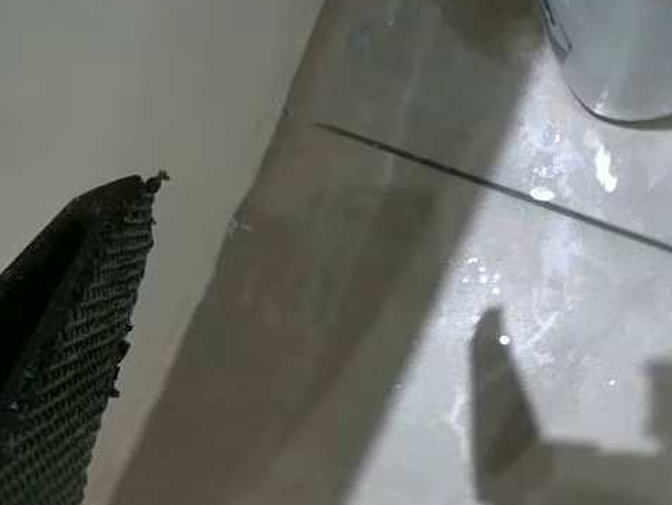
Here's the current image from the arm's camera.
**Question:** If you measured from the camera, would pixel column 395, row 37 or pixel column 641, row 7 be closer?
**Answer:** pixel column 641, row 7

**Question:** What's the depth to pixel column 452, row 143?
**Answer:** around 35.0 cm

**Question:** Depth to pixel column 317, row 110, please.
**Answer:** around 36.6 cm

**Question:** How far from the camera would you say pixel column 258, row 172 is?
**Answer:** around 37.0 cm

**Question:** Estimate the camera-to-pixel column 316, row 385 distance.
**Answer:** around 35.3 cm

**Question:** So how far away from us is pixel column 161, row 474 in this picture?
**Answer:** around 36.4 cm

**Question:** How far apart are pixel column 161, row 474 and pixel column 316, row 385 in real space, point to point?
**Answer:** around 7.3 cm

